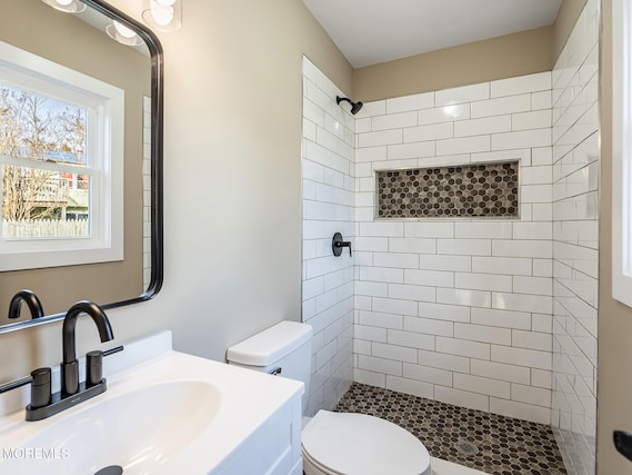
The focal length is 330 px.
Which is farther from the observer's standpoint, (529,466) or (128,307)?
(529,466)

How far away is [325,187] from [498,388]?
1.72 m

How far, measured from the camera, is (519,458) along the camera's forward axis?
69.7 inches

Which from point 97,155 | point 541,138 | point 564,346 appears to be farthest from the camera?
point 541,138

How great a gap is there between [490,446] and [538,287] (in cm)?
97

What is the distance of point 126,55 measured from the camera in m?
0.96

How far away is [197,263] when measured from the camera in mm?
1182

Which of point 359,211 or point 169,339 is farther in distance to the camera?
point 359,211

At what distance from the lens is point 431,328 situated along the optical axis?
2327 mm

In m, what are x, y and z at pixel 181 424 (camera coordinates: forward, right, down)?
(0.84, -0.34, 0.47)

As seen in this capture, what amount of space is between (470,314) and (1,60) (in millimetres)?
2454

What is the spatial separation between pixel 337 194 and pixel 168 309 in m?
1.44

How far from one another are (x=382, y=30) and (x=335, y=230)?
130 cm

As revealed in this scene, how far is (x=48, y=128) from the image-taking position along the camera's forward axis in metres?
0.77

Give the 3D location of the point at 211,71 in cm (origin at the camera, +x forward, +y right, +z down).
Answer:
(124, -39, -62)

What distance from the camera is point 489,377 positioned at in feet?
7.15

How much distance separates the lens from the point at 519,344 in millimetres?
2102

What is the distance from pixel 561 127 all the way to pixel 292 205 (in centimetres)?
150

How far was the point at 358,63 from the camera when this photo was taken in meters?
2.51

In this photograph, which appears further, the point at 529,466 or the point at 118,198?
the point at 529,466

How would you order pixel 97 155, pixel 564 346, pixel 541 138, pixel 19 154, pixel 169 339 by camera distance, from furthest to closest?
pixel 541 138 → pixel 564 346 → pixel 169 339 → pixel 97 155 → pixel 19 154

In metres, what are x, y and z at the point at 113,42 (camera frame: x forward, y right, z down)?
(0.93, -0.57, -0.55)

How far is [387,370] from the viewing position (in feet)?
8.08
